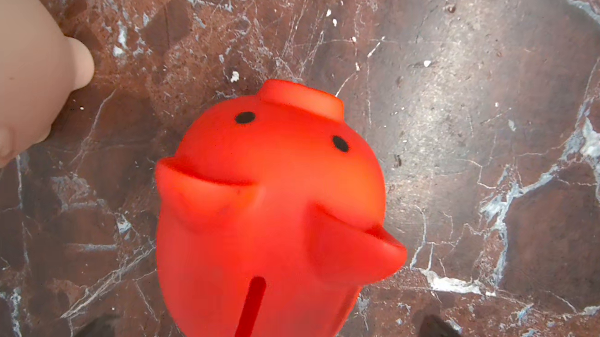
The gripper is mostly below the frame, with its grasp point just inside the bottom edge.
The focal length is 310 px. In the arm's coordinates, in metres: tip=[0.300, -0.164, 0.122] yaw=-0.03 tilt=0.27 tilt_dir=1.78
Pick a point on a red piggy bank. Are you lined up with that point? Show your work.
Red piggy bank: pixel (268, 227)
Going straight down, the gripper lands at: (275, 202)
Error right in the picture ≈ 0.000 m
Error up in the picture ≈ 0.027 m (as if seen from straight overhead; perspective puts the point's pixel below the landing spot)
Picture right, in the arm's axes = (cos(yaw), sin(yaw)) = (cos(-0.03), sin(-0.03)) = (1.000, -0.030)
Picture up, in the arm's axes = (-sin(yaw), cos(yaw)) = (0.030, 1.000)
Move = error right × picture right + error up × picture up = 0.000 × (1.000, -0.030) + 0.027 × (0.030, 1.000) = (0.001, 0.027) m
Target = tip + move = (0.300, -0.164) + (0.001, 0.027) = (0.301, -0.137) m
Length of the move = √(0.001² + 0.027²) = 0.027 m
Lined up (within 0.02 m)? 0.027 ≥ 0.02, so no
